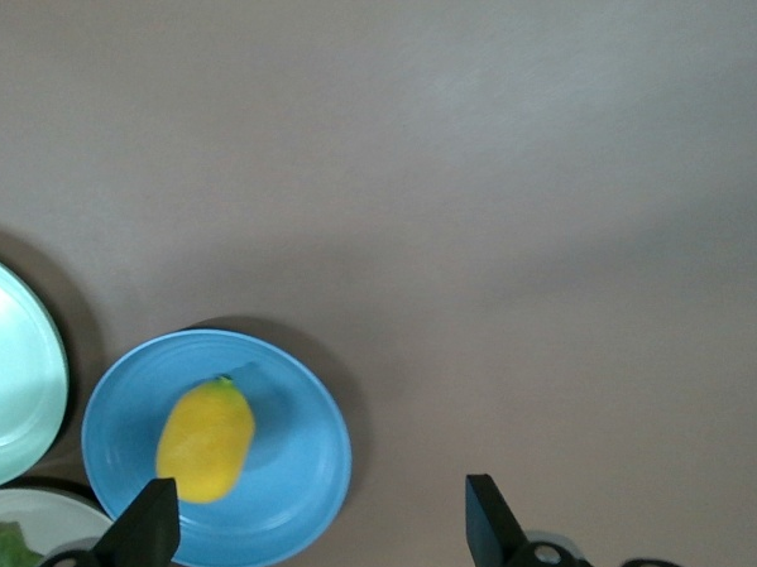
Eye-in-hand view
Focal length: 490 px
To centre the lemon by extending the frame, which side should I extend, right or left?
Left.
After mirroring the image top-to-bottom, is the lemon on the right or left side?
Left.
